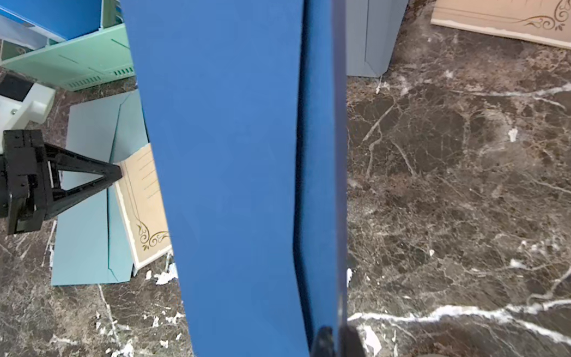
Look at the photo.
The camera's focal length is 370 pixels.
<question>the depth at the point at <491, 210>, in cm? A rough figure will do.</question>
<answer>The point at <491, 210> sits about 30 cm away.</answer>
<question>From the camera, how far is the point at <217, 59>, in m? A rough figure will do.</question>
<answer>The camera is 0.12 m from the point at <217, 59>.</answer>
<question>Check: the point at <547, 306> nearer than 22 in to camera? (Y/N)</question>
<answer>Y</answer>
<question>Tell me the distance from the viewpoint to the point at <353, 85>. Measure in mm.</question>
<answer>It's 365 mm away.</answer>
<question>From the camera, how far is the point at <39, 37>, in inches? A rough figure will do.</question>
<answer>17 in.</answer>
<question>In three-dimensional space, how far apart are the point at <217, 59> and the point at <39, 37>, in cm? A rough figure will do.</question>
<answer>roughly 42 cm</answer>
